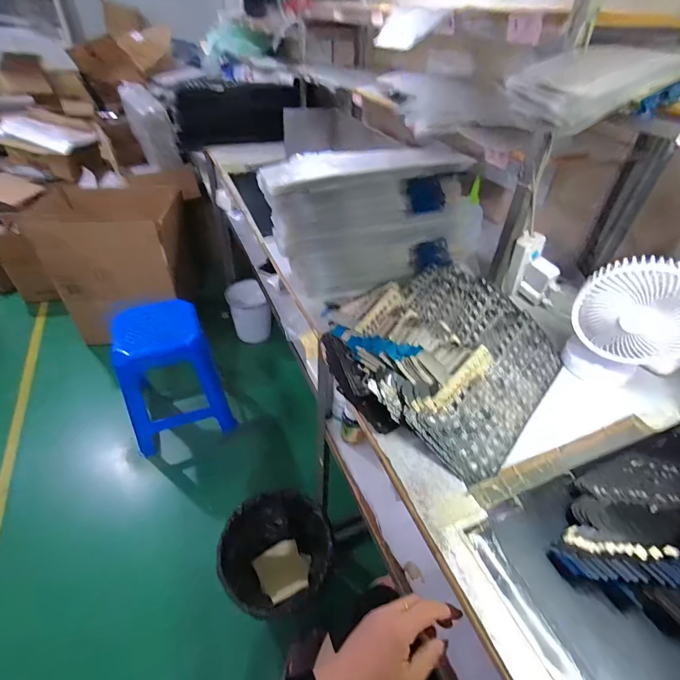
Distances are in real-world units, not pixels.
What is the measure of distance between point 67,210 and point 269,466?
1.391 metres

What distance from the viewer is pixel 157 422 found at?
1405 mm

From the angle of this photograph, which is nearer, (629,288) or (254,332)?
(629,288)

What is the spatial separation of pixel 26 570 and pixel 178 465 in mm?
499

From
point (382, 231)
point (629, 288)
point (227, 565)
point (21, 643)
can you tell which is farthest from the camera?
point (21, 643)

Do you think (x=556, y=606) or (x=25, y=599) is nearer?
(x=556, y=606)

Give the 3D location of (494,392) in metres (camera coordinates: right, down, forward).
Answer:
(0.220, 0.076, 0.551)

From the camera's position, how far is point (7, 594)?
106.8 centimetres

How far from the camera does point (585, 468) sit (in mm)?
486

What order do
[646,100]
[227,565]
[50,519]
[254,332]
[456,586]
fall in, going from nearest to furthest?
[456,586], [646,100], [227,565], [50,519], [254,332]

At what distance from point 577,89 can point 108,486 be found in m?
1.727

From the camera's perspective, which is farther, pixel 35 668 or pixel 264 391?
pixel 264 391

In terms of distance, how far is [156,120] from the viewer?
5.536 feet

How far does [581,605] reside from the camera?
37.9 cm

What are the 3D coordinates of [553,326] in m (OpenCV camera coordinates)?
(0.408, -0.026, 0.746)

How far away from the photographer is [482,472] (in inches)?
19.10

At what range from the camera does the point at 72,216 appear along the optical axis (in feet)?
5.273

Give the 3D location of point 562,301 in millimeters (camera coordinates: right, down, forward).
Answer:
(416, -71, 730)

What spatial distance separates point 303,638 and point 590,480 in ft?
2.794

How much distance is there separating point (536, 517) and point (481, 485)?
2.57 inches

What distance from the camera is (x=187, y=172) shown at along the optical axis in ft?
6.111

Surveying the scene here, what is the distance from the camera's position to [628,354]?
56.0 cm

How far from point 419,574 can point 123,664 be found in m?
1.003
